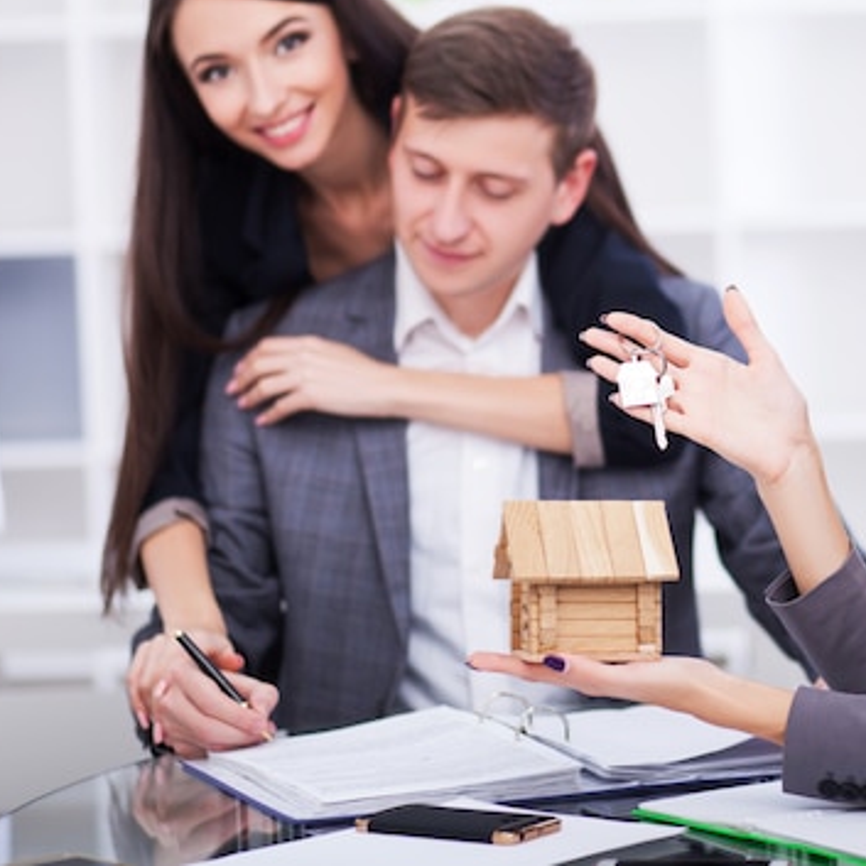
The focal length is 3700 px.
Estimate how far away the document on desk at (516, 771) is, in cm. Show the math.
Endpoints: (216, 786), (738, 733)
Actual span ≈ 32.7 cm
Span in pixels = √((738 - 216)² + (786 - 733)²) = 525 px
Depth = focal length · actual span / span in pixels = 3700 · 32.7 / 525 = 230.5 cm
